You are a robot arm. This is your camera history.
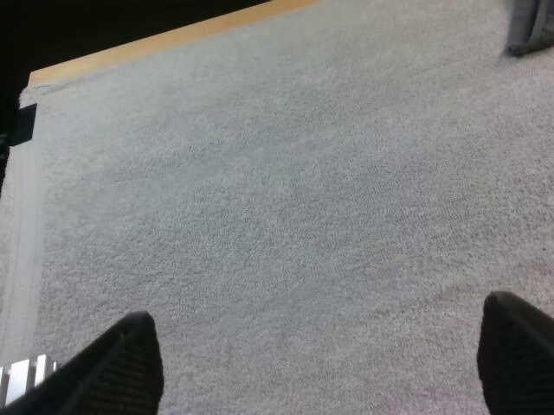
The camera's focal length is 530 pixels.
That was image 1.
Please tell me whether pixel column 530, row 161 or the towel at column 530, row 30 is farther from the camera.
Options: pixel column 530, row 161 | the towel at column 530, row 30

the towel at column 530, row 30

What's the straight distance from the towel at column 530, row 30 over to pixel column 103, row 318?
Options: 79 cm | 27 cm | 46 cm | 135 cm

46 cm

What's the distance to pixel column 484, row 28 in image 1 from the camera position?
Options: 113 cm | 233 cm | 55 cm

55 cm

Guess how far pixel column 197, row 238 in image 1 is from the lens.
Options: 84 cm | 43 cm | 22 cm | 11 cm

43 cm

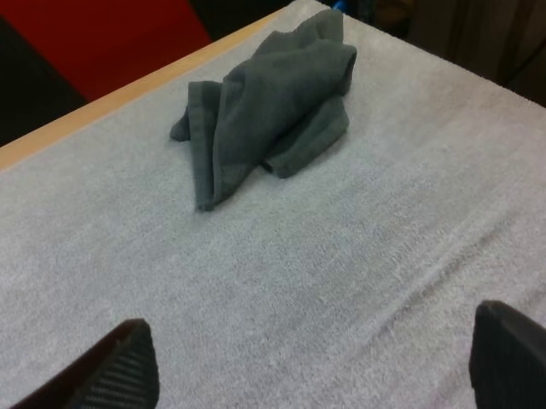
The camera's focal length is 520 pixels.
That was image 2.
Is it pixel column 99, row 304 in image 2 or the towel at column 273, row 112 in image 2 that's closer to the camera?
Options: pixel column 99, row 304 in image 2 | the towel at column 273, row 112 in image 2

pixel column 99, row 304 in image 2

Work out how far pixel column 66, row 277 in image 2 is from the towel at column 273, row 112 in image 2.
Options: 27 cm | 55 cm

27 cm

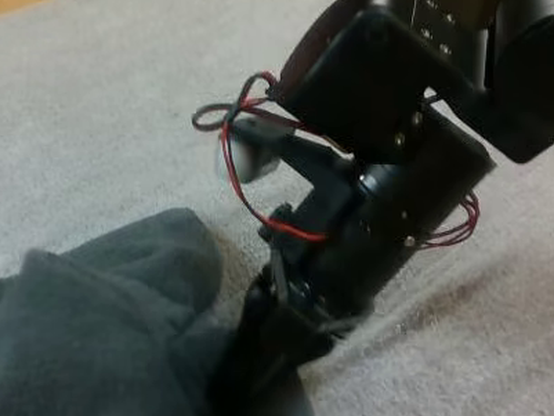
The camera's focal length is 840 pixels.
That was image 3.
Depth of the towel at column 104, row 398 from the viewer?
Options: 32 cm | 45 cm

45 cm

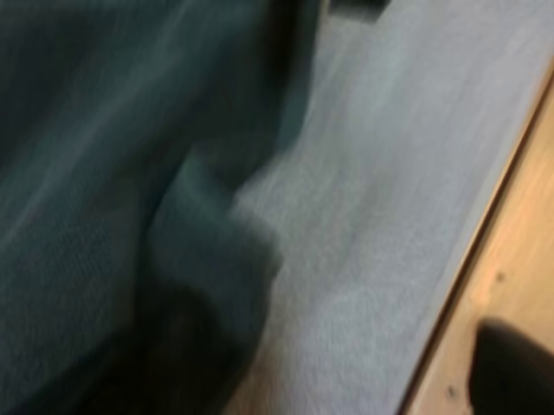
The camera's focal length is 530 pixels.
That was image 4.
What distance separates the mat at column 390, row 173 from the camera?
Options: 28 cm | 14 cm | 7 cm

28 cm

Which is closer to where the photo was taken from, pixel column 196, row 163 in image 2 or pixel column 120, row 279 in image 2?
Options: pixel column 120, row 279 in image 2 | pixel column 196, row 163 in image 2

pixel column 120, row 279 in image 2

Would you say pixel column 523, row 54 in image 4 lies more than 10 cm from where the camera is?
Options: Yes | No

Yes

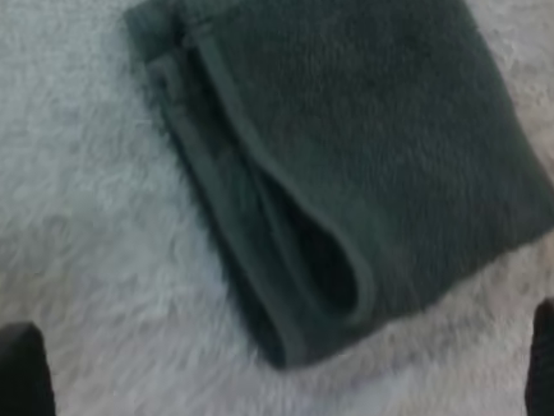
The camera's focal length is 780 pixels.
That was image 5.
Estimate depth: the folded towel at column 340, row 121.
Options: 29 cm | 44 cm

29 cm

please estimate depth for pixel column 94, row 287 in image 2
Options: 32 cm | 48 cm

48 cm

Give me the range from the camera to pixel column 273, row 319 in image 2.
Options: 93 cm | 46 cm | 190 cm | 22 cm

46 cm

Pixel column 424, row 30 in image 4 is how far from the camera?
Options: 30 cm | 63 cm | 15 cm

30 cm

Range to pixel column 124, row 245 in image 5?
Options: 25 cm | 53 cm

25 cm

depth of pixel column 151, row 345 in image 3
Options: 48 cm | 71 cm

48 cm

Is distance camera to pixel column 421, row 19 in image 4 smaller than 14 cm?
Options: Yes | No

No

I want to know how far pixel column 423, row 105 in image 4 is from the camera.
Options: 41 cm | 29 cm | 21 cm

29 cm

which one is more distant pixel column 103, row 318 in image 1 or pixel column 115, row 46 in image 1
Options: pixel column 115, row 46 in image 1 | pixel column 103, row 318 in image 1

pixel column 115, row 46 in image 1

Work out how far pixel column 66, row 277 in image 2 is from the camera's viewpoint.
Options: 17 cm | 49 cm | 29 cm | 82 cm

49 cm

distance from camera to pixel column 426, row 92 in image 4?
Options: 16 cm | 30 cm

30 cm

